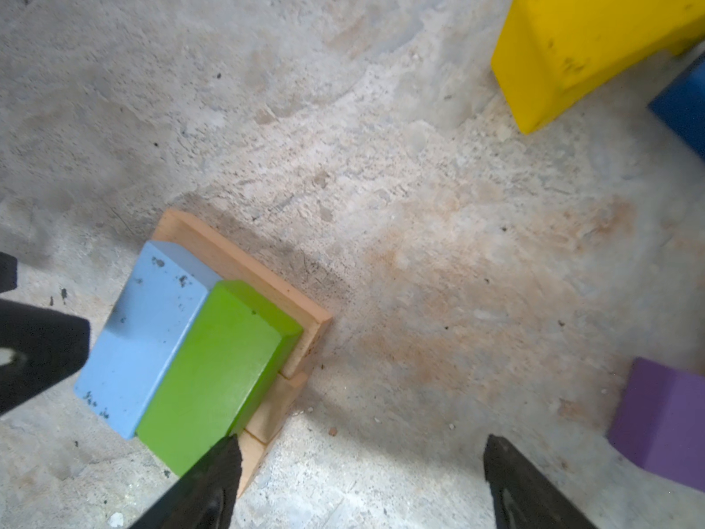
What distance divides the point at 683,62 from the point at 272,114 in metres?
0.14

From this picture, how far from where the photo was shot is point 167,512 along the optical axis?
63 mm

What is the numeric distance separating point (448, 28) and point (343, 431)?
14.8cm

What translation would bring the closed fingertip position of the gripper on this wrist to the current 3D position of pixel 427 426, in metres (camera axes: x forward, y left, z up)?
(0.018, -0.027, -0.001)

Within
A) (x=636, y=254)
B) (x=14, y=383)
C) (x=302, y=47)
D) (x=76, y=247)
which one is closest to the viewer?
(x=14, y=383)

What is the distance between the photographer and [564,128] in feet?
0.34

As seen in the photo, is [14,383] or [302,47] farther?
[302,47]

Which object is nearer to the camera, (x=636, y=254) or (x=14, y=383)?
(x=14, y=383)

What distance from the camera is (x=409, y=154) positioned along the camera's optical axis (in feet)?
0.37

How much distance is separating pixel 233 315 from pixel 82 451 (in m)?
0.13

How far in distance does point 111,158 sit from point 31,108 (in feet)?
0.17

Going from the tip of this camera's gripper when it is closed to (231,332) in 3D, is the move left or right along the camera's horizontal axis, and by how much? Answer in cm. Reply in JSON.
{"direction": "left", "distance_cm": 4.0}

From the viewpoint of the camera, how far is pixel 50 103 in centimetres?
15.0

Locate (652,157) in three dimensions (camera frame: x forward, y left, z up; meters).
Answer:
(0.098, -0.099, 0.033)

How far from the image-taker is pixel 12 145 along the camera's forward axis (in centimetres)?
15.4

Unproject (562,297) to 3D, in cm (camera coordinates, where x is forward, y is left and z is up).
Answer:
(10.1, -7.4, -1.1)

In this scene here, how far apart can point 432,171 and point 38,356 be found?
13.1cm

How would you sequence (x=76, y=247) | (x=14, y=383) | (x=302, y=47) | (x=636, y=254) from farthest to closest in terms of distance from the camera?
(x=76, y=247)
(x=302, y=47)
(x=636, y=254)
(x=14, y=383)

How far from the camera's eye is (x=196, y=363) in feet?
0.32

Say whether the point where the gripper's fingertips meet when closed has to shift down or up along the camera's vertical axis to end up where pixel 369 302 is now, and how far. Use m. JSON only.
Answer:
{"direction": "up", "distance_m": 0.043}

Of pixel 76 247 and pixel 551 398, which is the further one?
pixel 76 247

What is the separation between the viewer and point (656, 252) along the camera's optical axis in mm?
96

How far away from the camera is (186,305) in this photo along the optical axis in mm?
98

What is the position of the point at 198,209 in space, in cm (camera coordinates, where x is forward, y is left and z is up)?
(13.2, 6.7, 2.2)

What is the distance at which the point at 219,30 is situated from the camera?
5.21 inches

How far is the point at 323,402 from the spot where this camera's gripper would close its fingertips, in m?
0.03

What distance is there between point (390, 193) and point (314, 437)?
0.10 meters
